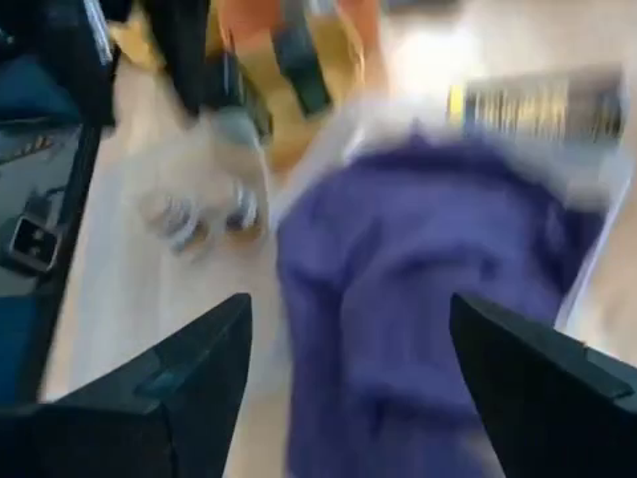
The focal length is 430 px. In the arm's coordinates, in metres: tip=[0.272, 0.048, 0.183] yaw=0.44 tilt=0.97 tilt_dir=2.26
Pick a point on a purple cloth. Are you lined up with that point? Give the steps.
Purple cloth: at (422, 226)
Spot straight below the gripper: (413, 400)
Error right in the image ~ 0.016 m
Error up in the image ~ 0.091 m
Image right, in the arm's axes = (cos(yaw), sin(yaw)) = (cos(0.44), sin(0.44)) = (0.905, 0.426)
Image up, in the arm's axes = (-sin(yaw), cos(yaw)) = (-0.426, 0.905)
Move = error right * image right + error up * image up = 0.016 * (0.905, 0.426) + 0.091 * (-0.426, 0.905) = (-0.024, 0.089) m
Target = tip + move = (0.272, 0.048) + (-0.024, 0.089) = (0.248, 0.137) m
Length of the move = sqrt((-0.024)**2 + 0.089**2) = 0.092 m
Lined up (within 0.02 m)? 0.092 >= 0.02, so no
